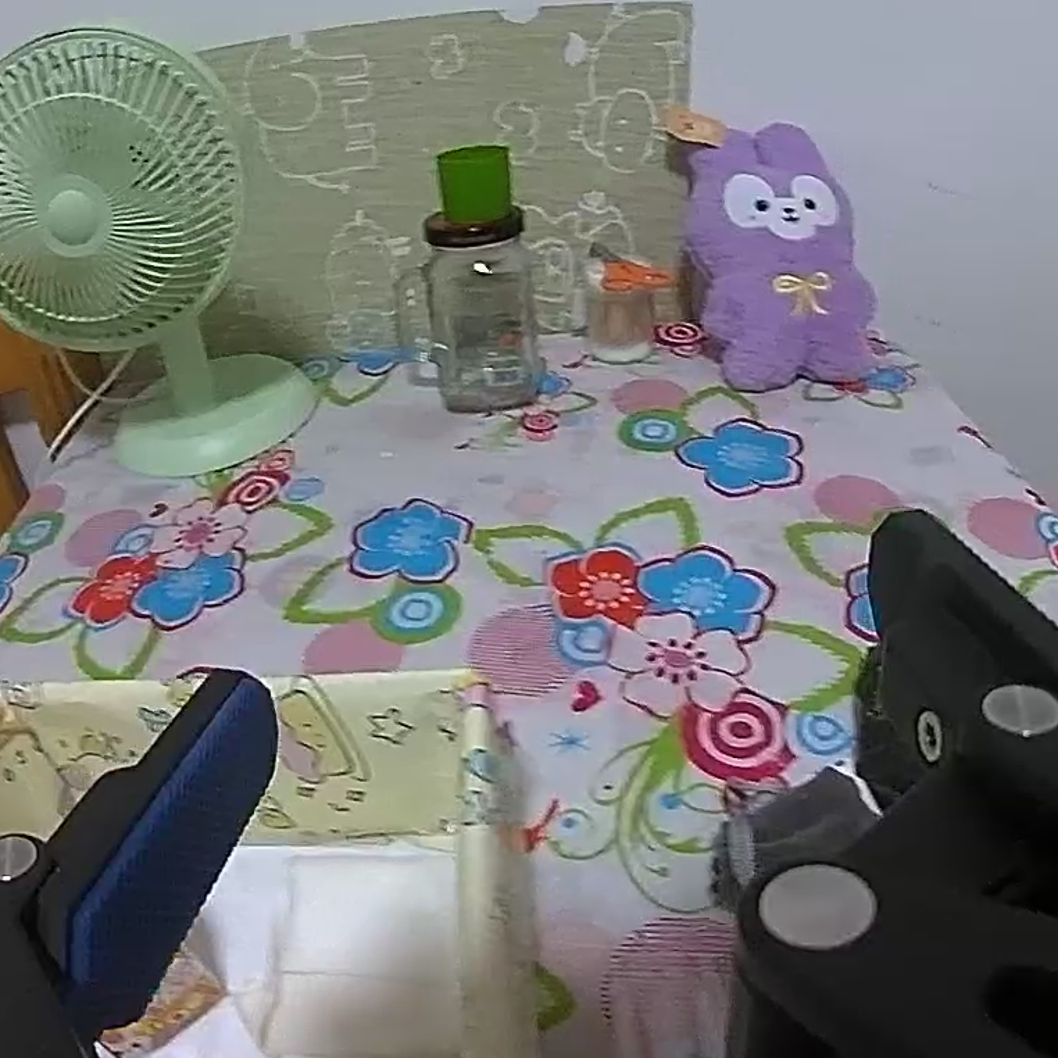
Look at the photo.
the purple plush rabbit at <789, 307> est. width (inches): 5
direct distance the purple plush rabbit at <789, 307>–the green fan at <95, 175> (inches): 19
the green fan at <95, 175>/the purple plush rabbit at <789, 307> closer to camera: green fan
